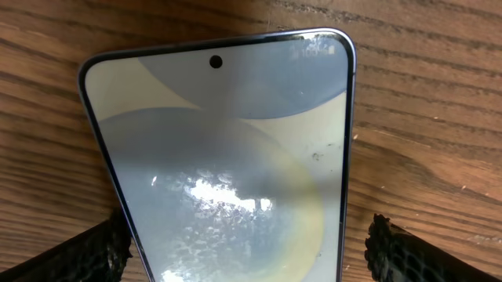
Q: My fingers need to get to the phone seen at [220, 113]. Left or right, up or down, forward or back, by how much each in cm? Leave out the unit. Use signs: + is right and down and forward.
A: -0.8, -4.6, 0.1
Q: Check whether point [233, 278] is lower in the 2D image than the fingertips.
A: yes
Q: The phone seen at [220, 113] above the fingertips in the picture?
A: yes
